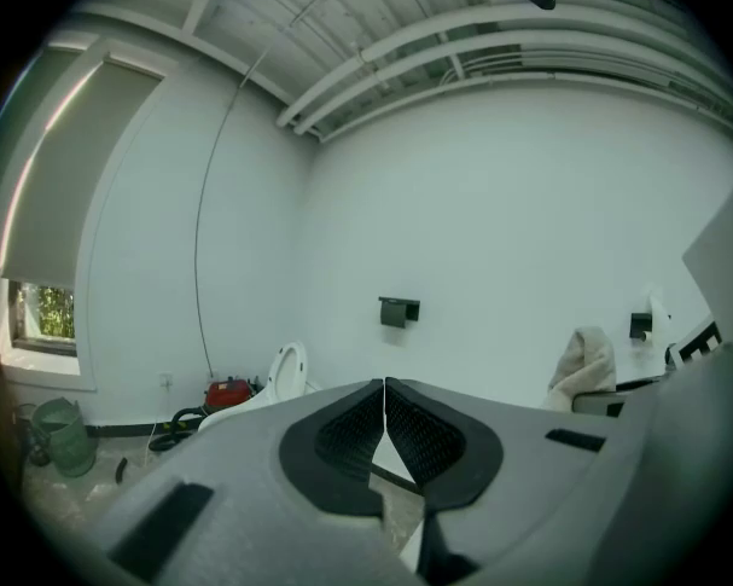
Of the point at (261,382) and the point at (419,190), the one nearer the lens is the point at (419,190).
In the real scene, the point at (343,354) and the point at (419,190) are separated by 104.8 cm, point to point.
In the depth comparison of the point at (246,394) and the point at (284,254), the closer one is the point at (246,394).
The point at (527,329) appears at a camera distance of 56.7 cm.
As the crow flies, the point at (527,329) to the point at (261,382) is 176.6 cm.
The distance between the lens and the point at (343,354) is 108.5 cm.
